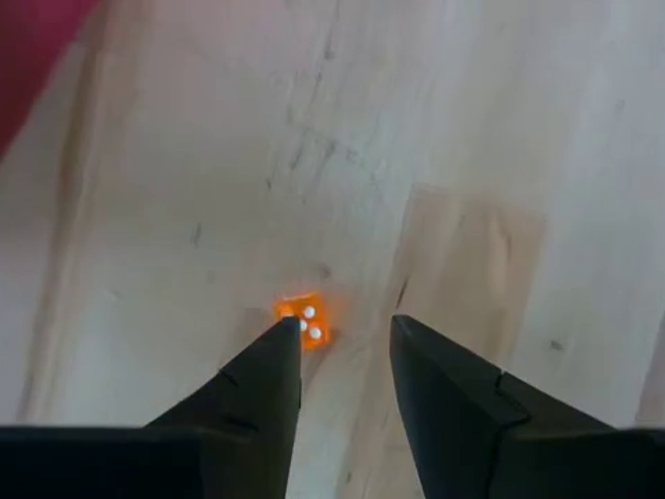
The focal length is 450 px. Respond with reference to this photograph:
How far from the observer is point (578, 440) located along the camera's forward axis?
0.05m

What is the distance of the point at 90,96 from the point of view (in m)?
0.13

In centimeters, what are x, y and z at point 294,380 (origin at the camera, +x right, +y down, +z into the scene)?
(-0.7, 2.5, 8.5)

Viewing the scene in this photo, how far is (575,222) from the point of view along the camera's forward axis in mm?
141

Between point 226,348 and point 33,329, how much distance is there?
0.06 metres

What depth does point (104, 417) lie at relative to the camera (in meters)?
0.13

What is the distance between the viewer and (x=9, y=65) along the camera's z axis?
0.368ft

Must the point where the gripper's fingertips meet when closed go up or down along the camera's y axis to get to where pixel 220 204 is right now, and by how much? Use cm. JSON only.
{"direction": "up", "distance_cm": 3.3}

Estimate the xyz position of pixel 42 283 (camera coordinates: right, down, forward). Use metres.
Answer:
(-0.087, 0.010, 0.129)

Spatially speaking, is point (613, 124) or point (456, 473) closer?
point (456, 473)

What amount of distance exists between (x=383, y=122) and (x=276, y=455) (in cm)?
9.9

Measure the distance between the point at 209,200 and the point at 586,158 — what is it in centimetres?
11.5

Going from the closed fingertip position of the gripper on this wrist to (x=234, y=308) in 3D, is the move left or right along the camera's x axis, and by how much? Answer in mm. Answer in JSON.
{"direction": "left", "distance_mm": 34}

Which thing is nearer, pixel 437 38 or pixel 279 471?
pixel 279 471

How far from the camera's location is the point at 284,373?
7.6cm

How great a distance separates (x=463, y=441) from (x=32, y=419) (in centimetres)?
12.9

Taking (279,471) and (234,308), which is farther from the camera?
(234,308)

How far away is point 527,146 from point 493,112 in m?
0.01

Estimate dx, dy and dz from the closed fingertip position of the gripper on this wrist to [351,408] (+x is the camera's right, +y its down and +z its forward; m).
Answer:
(0.002, 0.029, 0.029)

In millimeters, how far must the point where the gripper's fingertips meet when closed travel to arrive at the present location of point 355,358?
31

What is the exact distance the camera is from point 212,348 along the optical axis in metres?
0.13

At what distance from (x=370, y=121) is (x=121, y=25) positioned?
78 mm

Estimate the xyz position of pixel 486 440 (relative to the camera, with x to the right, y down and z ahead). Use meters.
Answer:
(0.022, 0.027, 0.064)

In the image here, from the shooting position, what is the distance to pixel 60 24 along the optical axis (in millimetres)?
122

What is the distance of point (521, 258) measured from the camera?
140 millimetres
